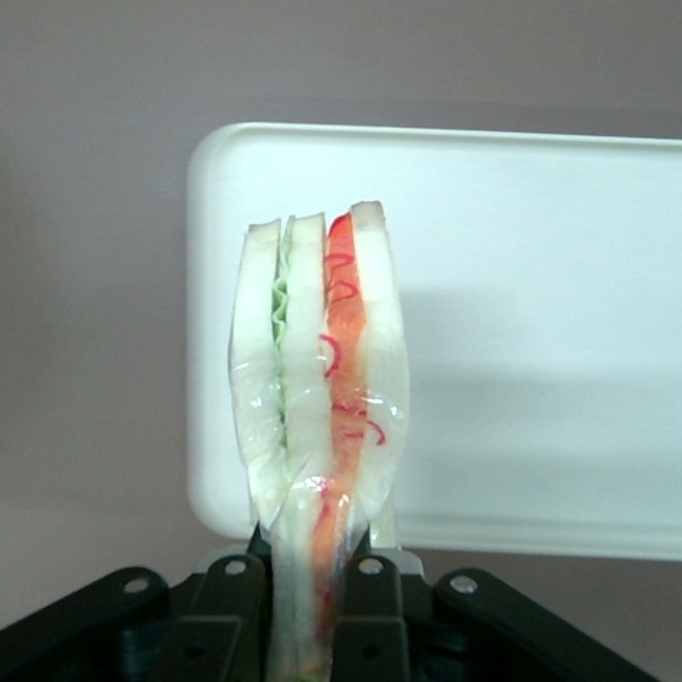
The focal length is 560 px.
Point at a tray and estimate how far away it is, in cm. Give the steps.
Position in the image: (589, 325)
Opposite edges: (488, 551), (506, 132)
Apparent span = sqrt((506 - 488)**2 + (551 - 132)**2) = 419 px
Real span ~ 27.2 cm
Distance from the camera = focal length * real span / apparent span = 560 * 27.2 / 419 = 36.4 cm
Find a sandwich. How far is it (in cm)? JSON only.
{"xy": [319, 411], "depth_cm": 13.2}
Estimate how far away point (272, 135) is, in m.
0.342
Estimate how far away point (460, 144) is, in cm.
33.9
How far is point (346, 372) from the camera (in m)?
0.136
